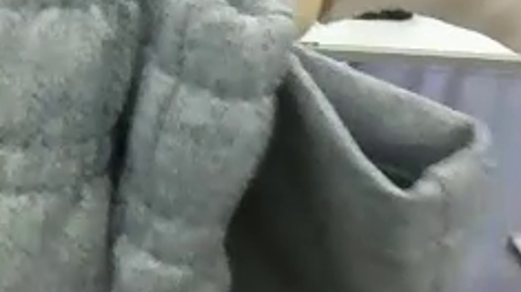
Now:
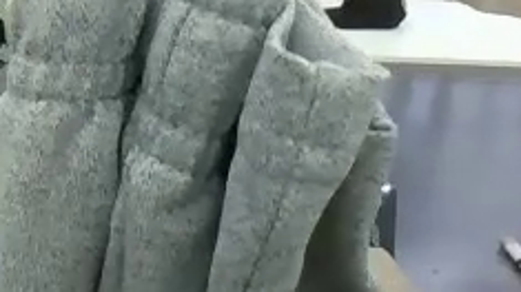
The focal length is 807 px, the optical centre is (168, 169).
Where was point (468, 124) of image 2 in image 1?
[480, 117]
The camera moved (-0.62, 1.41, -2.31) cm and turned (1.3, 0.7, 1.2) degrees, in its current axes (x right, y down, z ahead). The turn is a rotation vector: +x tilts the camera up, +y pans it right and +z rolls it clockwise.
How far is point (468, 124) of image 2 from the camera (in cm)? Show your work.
In image 1: (480, 117)
Lens distortion: too large to triangulate
Depth by eye ≈ 370.9 cm
